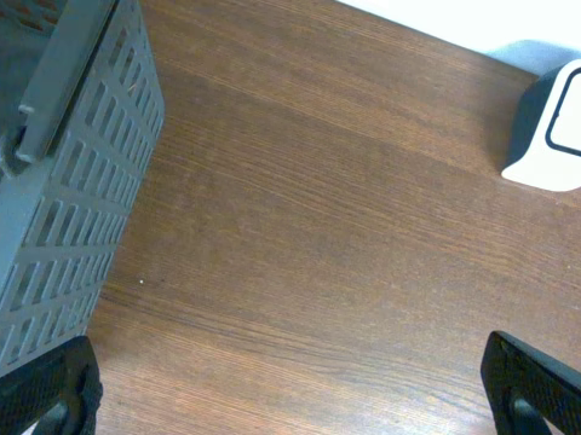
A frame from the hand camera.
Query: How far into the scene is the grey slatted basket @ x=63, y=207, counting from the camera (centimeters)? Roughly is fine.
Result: Approximately 22 cm
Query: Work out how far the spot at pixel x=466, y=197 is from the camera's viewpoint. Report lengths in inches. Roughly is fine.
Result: Approximately 18 in
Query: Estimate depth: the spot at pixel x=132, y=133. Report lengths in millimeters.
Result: Approximately 317 mm
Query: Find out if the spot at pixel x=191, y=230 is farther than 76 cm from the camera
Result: No
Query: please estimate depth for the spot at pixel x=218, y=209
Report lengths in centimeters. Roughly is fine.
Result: Approximately 44 cm
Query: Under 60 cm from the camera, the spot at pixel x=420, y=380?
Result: Yes
